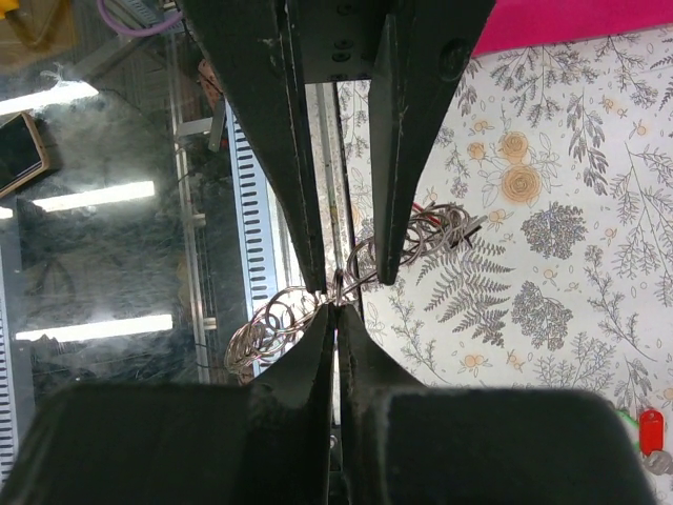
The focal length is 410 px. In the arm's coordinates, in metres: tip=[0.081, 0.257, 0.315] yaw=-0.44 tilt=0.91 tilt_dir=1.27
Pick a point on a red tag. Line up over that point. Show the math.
Red tag: pixel (650, 418)
Spot straight below the gripper: (391, 280)
Offset right in the picture ~ 0.255 m
Offset up in the picture ~ -0.135 m
Picture right, in the arm's axes = (cos(yaw), sin(yaw)) = (cos(-0.44), sin(-0.44)) = (0.905, -0.426)
Picture up, in the arm's axes = (-sin(yaw), cos(yaw)) = (0.426, 0.905)
Move = offset right * picture right + offset up * picture up = 0.255 * (0.905, -0.426) + (-0.135) * (0.426, 0.905) = (0.173, -0.231) m
New position = tip + move = (0.081, 0.257) + (0.173, -0.231) = (0.254, 0.026) m
Distance to move = sqrt(0.173**2 + (-0.231)**2) = 0.289 m
Already lined up (within 0.02 m)? 0.289 >= 0.02, so no
